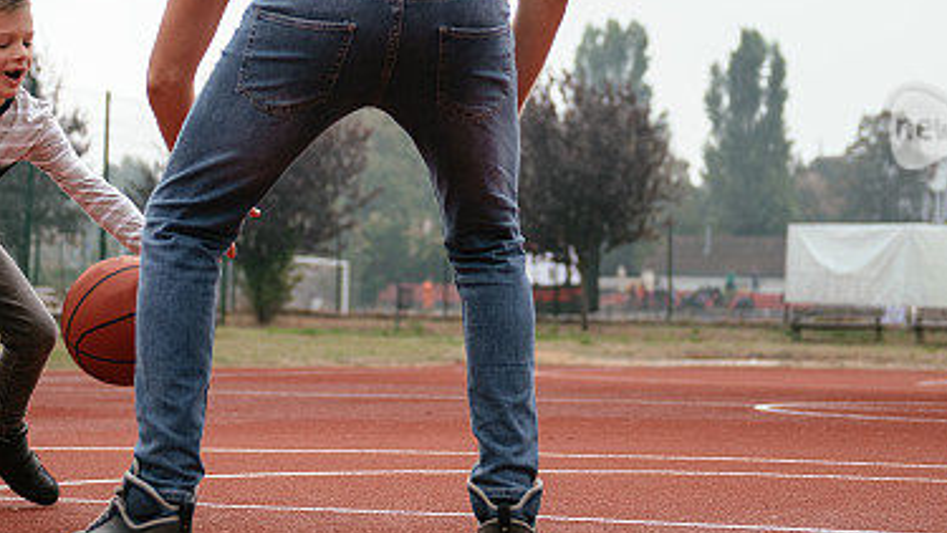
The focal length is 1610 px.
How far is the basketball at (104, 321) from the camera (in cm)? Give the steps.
Opposite edges: (118, 255), (112, 386)
True size ≈ 38.4 cm
Size in the image = √((118 - 112)² + (386 - 255)²) = 131 px
Distance = focal length × true size / size in the image = 1610 × 38.4 / 131 = 471.9 cm
